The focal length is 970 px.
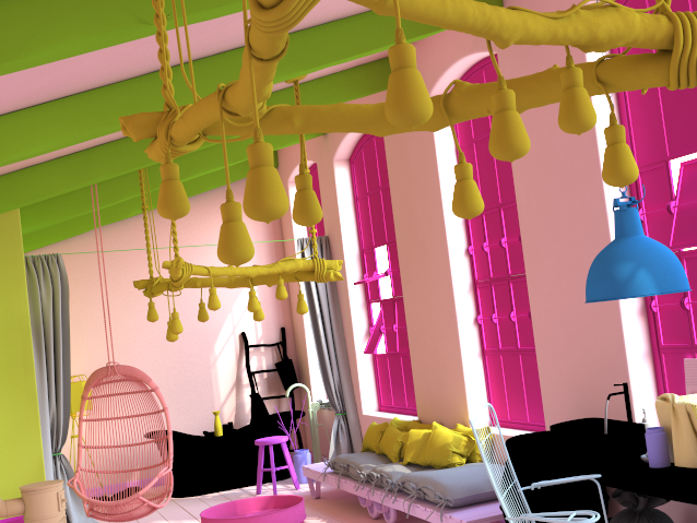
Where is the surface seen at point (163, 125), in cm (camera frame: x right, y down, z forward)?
(-59, -44, 311)

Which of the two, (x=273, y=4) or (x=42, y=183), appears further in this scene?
(x=42, y=183)

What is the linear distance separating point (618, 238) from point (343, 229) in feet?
19.9

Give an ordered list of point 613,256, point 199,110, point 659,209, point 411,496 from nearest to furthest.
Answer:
point 199,110 < point 613,256 < point 659,209 < point 411,496

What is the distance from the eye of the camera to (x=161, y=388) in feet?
39.7

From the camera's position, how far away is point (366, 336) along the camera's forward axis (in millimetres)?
10693

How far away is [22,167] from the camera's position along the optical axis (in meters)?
7.70

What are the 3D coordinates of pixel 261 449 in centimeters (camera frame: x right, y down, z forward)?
(-93, 201, 1042)

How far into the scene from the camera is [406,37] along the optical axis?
6.74 meters

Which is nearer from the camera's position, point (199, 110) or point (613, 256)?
point (199, 110)

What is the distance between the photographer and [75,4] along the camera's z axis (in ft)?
13.0

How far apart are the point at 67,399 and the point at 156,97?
4835mm

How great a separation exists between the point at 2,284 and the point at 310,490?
366 cm

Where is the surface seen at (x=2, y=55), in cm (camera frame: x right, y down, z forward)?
(-136, -81, 386)

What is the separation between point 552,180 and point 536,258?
603 mm

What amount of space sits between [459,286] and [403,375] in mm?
2006

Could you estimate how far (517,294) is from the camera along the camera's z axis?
25.1 ft

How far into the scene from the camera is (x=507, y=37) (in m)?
2.32

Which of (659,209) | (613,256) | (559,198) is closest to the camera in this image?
(613,256)

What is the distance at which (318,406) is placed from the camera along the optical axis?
1161cm

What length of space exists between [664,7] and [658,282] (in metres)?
2.21

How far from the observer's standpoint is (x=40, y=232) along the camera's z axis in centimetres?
1163

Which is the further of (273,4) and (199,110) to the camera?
(199,110)
